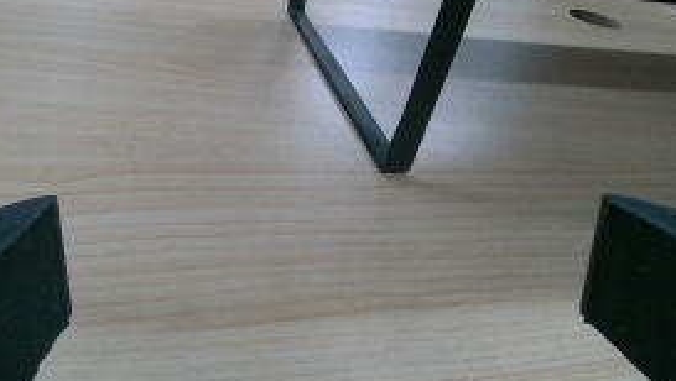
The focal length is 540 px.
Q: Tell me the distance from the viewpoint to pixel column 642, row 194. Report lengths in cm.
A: 23.5
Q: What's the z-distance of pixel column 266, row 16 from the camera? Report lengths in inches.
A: 12.3
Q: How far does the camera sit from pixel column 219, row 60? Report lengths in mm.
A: 252
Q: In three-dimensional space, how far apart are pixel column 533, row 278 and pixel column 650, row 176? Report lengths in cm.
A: 10.8
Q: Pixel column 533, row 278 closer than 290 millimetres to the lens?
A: yes
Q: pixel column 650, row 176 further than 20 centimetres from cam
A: yes
